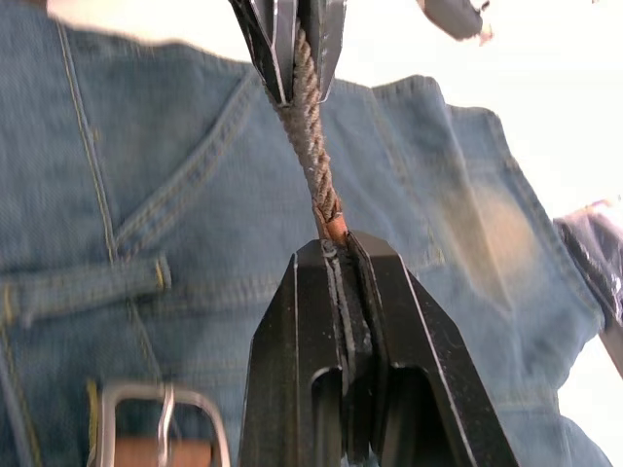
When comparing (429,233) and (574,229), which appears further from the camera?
(574,229)

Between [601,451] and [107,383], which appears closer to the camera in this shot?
[107,383]

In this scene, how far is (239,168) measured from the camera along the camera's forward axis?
198 millimetres

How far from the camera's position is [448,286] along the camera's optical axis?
266 mm

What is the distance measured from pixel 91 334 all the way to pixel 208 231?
63 millimetres

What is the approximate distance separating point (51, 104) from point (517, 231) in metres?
0.39

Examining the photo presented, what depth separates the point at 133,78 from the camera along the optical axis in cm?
17.8

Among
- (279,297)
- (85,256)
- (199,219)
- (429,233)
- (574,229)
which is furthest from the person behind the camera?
(574,229)

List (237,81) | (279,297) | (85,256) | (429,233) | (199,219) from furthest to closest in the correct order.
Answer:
1. (429,233)
2. (237,81)
3. (199,219)
4. (85,256)
5. (279,297)

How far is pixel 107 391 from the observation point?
120mm

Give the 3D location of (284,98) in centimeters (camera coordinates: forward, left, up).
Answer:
(9.1, 0.6, 3.2)

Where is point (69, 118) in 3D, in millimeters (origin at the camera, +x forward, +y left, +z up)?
(151, 97, 46)

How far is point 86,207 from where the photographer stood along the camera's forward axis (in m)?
0.14

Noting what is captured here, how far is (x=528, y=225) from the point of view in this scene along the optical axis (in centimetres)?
39.6

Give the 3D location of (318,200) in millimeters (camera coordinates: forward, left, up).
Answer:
(94, -2, 7)

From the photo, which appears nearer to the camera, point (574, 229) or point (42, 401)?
point (42, 401)

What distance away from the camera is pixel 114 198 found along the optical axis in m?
0.15

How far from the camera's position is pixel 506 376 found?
0.848 ft

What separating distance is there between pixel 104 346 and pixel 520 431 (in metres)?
0.25

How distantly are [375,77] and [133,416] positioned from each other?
315 millimetres

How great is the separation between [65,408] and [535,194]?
469mm

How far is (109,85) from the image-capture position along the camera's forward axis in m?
0.17

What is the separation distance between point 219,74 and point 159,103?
0.05 meters
